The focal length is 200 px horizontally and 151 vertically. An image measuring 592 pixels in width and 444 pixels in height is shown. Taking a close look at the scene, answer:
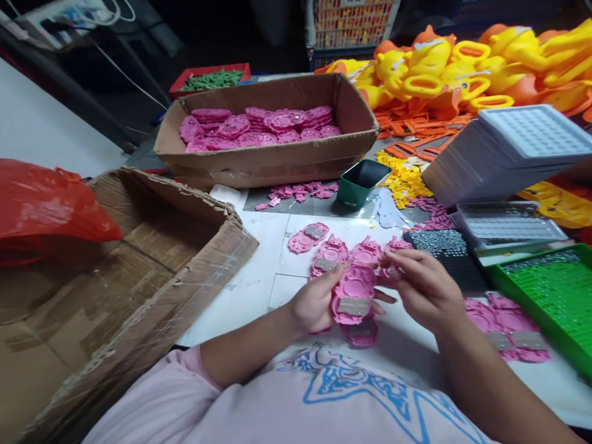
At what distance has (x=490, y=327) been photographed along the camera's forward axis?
0.987ft

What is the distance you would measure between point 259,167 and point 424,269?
34.6 cm

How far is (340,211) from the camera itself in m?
0.431

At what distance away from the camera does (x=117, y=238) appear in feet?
1.075

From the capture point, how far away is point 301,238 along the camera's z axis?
0.399 metres

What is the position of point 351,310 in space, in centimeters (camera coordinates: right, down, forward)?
(6.7, 14.1, 24.2)

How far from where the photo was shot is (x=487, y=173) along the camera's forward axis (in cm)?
32.0

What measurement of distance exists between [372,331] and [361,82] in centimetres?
86.0

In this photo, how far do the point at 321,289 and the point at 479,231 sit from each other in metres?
0.328

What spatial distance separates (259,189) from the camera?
480 millimetres

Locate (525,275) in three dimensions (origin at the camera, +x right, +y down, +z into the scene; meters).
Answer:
(0.377, 0.117, 0.346)

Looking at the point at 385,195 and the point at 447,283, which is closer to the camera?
the point at 447,283

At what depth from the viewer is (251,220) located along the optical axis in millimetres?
435

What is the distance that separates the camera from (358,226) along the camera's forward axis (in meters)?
0.409

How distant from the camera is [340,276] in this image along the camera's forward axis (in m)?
0.236

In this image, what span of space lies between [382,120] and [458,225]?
1.369 feet

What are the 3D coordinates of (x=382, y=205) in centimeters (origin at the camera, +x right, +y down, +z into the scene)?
(18.6, -4.7, 43.3)

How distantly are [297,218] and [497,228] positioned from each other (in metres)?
0.355

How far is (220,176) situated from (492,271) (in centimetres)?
53.2
